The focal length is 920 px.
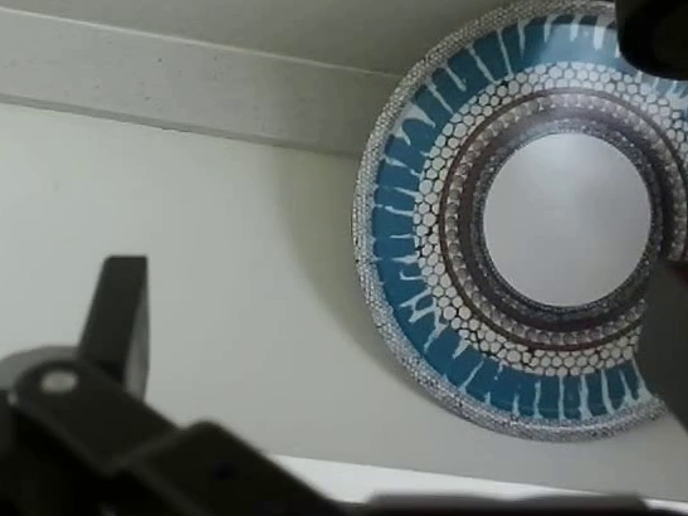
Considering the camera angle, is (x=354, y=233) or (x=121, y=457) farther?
(x=354, y=233)

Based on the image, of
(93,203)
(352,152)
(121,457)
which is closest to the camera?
(121,457)

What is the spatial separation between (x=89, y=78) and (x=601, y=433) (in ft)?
2.112

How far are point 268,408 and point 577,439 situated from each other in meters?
0.321

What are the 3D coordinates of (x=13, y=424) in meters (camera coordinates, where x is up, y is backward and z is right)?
(-0.021, -0.111, -0.041)

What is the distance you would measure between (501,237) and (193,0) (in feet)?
1.309

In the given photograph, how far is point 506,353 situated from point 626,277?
0.483 ft

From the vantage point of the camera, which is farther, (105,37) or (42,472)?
(105,37)

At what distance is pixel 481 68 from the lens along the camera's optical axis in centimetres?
93.3

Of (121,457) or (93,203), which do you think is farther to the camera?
(93,203)

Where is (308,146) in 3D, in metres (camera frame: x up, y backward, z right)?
(0.123, -1.018, -0.040)

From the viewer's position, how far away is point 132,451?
0.097 meters

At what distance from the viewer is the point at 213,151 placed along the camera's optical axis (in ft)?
3.248

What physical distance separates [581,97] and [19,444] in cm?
90.8

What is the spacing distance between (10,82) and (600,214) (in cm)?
62.6

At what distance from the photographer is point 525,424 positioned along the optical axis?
3.164 feet

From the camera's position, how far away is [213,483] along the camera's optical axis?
0.300 feet

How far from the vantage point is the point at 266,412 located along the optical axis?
91.6 centimetres

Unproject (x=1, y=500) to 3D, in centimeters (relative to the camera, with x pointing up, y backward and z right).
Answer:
(-3.0, -11.1, -4.2)

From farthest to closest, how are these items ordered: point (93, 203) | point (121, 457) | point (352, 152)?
point (352, 152) → point (93, 203) → point (121, 457)

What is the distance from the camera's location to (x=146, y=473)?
92 millimetres

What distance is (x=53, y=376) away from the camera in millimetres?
113

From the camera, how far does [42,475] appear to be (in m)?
0.111
